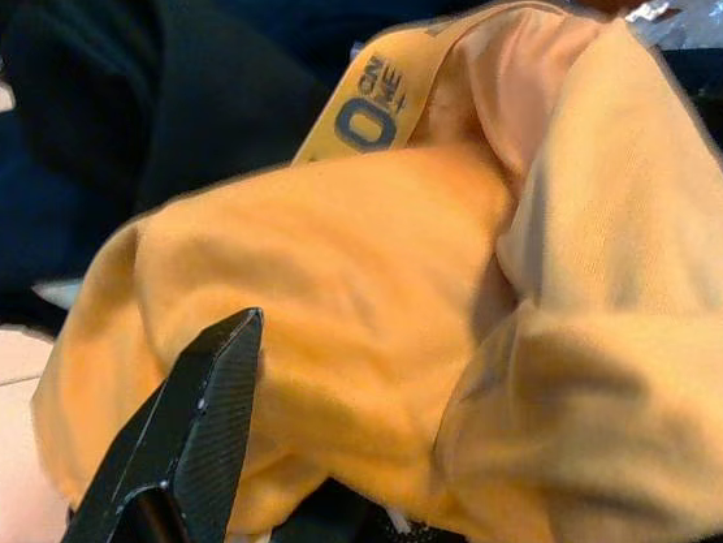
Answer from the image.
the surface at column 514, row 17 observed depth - 13.7 centimeters
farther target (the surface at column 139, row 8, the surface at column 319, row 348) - The surface at column 139, row 8
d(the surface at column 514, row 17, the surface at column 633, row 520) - 12.1 centimeters
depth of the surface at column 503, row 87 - 13.5 centimeters
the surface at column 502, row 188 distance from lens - 13.3 centimeters
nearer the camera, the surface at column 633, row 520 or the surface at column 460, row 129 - The surface at column 633, row 520
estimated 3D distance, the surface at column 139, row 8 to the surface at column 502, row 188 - 11.6 centimeters
